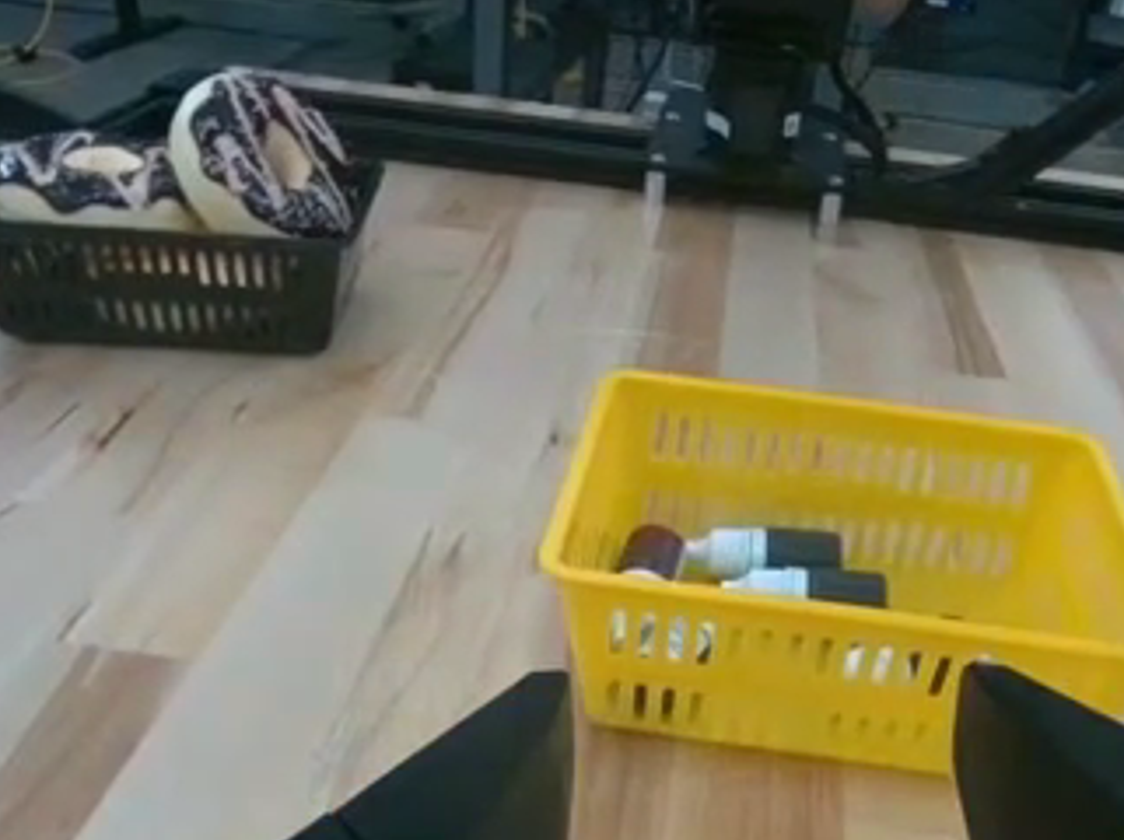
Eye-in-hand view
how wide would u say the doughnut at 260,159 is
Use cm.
7
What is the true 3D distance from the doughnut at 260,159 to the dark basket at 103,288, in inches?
3
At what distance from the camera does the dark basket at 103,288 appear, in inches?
18
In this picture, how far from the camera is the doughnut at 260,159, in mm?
455
